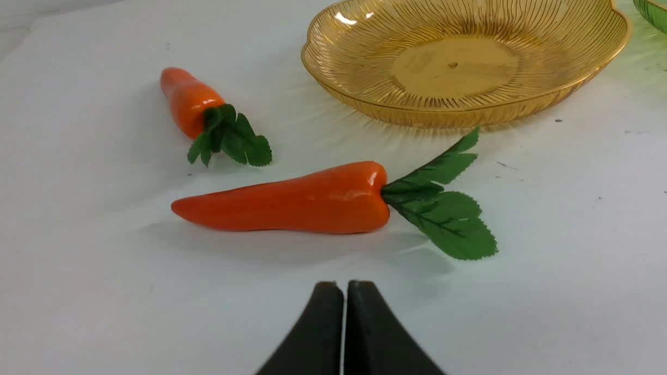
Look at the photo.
Point [381, 53] is at a depth of 460 millimetres.
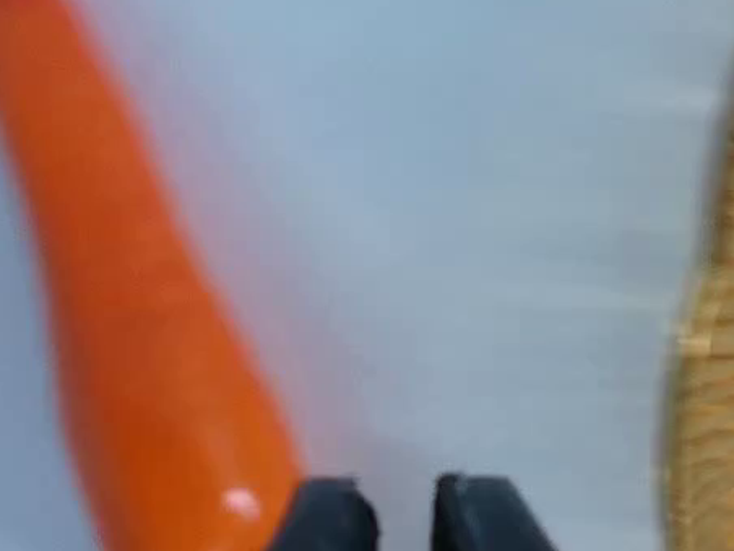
Point [621, 182] is at a depth of 266 millimetres.
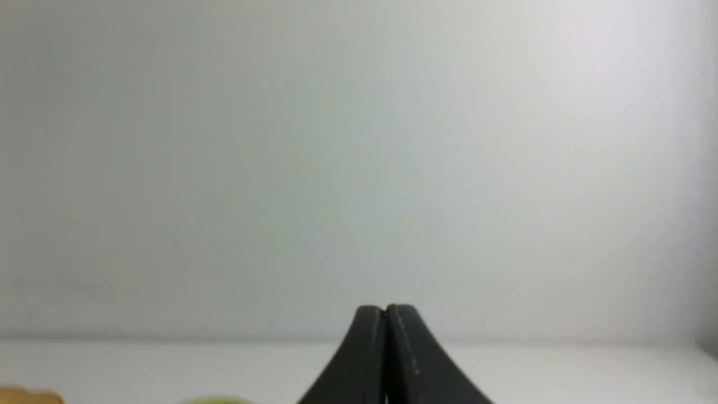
Point [218, 56] is at a depth of 644 millimetres.
